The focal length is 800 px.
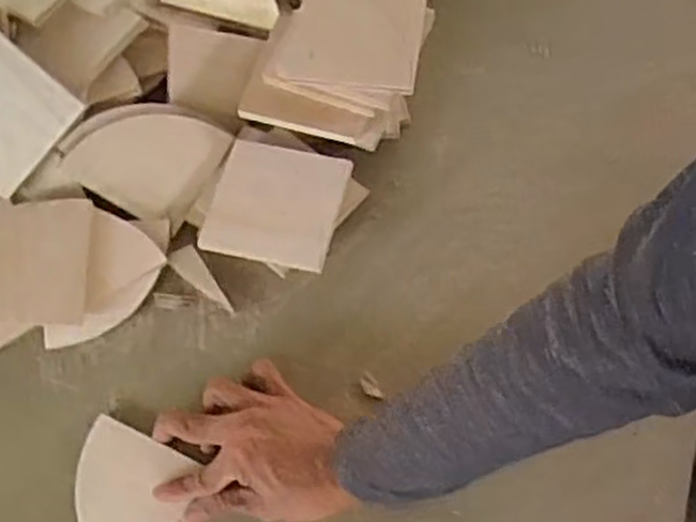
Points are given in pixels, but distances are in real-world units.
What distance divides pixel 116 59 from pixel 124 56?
0.01 meters

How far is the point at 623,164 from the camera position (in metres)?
0.67

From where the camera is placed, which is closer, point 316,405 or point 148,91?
point 316,405

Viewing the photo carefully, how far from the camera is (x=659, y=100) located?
67.6cm

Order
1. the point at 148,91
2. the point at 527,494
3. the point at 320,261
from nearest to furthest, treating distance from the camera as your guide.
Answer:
the point at 527,494, the point at 320,261, the point at 148,91

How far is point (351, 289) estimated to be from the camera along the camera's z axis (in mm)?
659

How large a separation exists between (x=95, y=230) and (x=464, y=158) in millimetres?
304

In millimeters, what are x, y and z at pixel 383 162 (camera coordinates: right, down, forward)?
(35, -83, 701)

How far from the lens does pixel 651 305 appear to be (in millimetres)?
353

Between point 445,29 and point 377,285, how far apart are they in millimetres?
258

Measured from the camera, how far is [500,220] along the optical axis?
2.229 ft

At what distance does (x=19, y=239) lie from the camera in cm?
64.9

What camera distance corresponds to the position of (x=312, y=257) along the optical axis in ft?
2.12

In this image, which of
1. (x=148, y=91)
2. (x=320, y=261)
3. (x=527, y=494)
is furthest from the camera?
(x=148, y=91)

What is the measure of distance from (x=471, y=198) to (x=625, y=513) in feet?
0.96

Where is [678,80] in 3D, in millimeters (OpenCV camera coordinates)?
(291, -157, 684)

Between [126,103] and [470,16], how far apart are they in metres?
0.32

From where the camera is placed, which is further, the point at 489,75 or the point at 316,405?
the point at 489,75

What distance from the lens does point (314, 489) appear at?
1.791 feet

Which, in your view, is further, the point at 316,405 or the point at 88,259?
the point at 88,259

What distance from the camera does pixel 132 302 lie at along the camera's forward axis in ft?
2.19

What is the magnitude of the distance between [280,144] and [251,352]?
0.18 metres

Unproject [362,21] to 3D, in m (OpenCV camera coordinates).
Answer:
(0.017, -0.190, 0.673)
